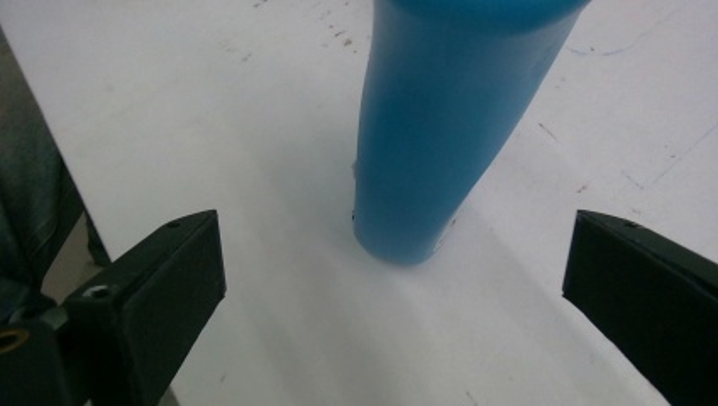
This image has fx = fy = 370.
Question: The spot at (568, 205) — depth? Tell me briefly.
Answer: The distance between the lens and the spot at (568, 205) is 199 millimeters.

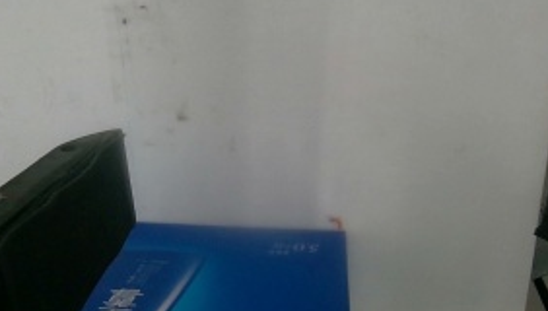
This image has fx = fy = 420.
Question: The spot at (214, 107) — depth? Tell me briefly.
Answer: The distance between the lens and the spot at (214, 107) is 301 millimeters.

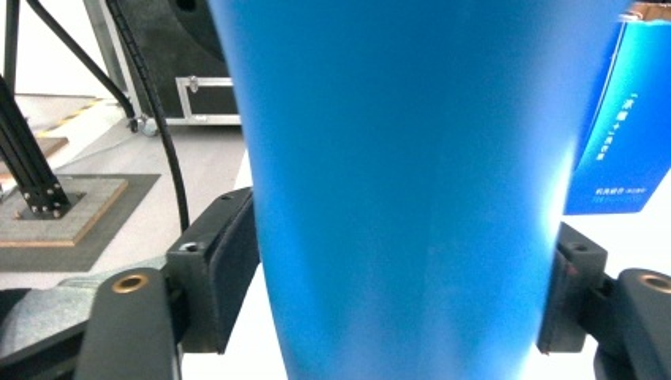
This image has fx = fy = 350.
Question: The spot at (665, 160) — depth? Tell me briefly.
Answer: The distance between the lens and the spot at (665, 160) is 285 millimeters.

